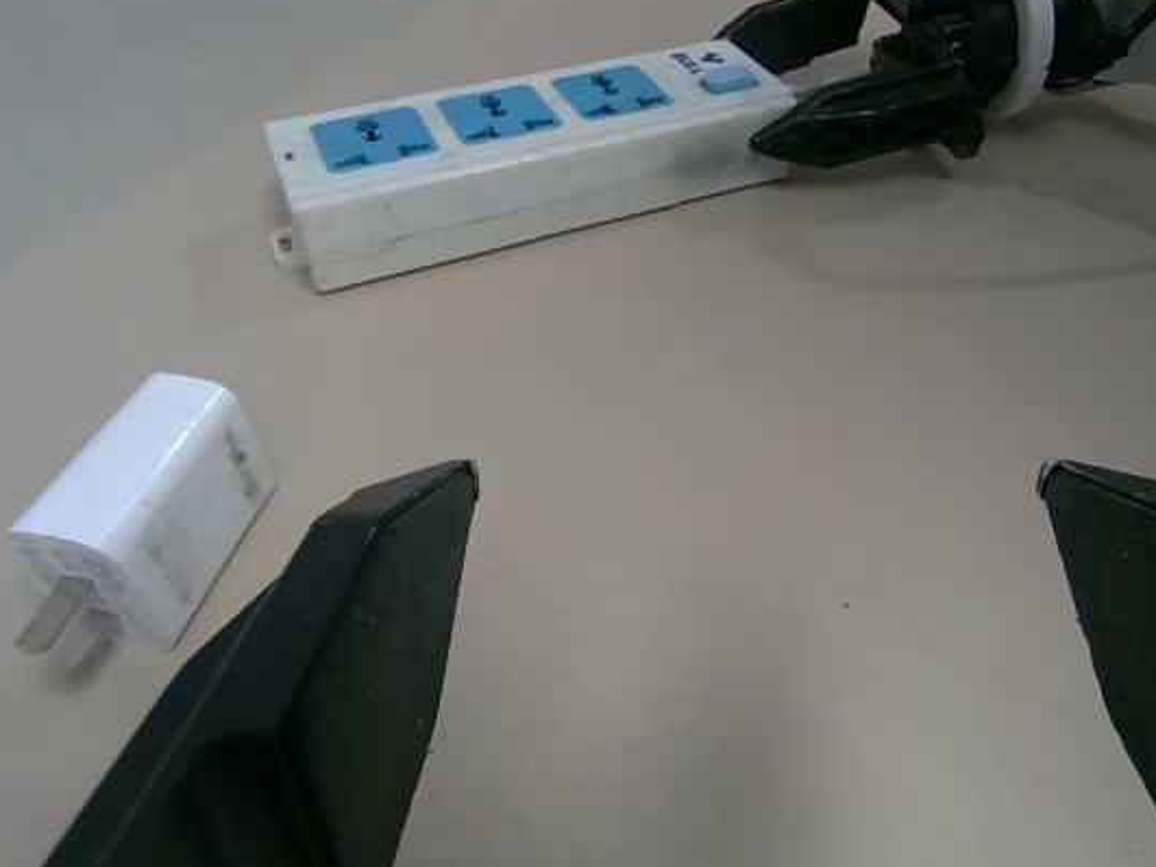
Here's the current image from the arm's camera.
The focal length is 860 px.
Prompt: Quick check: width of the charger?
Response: 1.5 inches

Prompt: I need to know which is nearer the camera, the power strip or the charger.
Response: the charger

